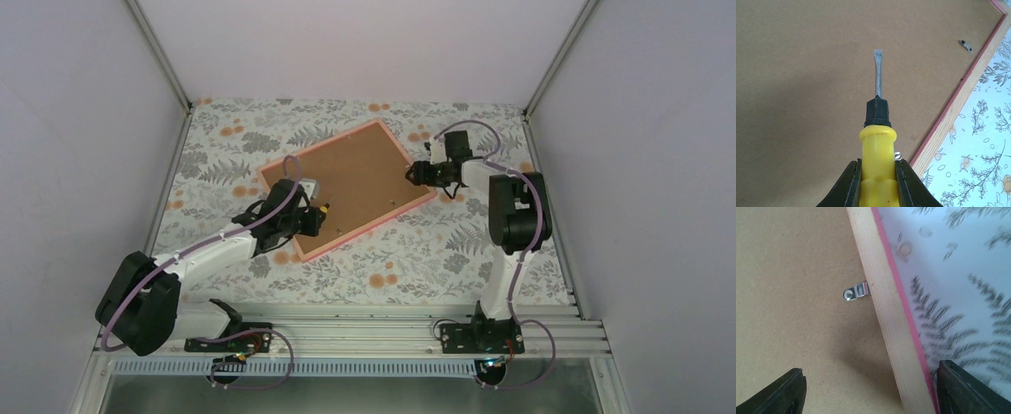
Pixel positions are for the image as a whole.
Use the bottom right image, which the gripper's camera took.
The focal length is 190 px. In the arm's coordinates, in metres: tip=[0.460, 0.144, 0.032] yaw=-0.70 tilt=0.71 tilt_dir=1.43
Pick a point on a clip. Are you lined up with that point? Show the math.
Clip: pixel (856, 291)
Going straight down, the gripper lands at: (877, 371)
Gap right in the picture ≈ -0.011 m
Gap up in the picture ≈ 0.050 m
Picture right, in the arm's axes = (cos(yaw), sin(yaw)) = (cos(-0.70), sin(-0.70)) = (0.765, -0.644)
Picture up, in the arm's axes = (-sin(yaw), cos(yaw)) = (0.644, 0.765)
Move = gap right · picture right + gap up · picture up = -0.011 · (0.765, -0.644) + 0.050 · (0.644, 0.765) = (0.024, 0.045) m
New position = tip + move = (0.460, 0.144) + (0.024, 0.045) = (0.484, 0.189) m
Distance to move = √(0.024² + 0.045²) = 0.051 m
Lined up (within 0.02 m)? 0.051 ≥ 0.02, so no
